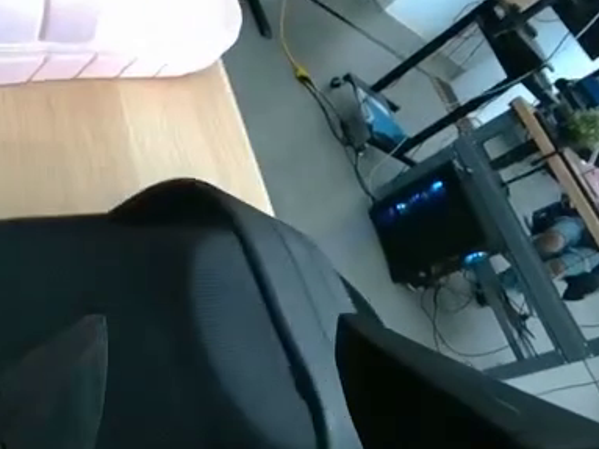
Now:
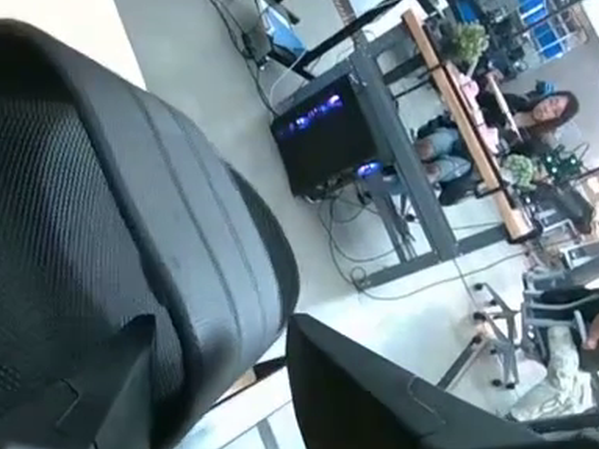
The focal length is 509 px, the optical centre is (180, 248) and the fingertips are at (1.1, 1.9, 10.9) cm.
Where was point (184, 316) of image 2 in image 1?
[319, 407]
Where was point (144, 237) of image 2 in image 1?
[293, 345]
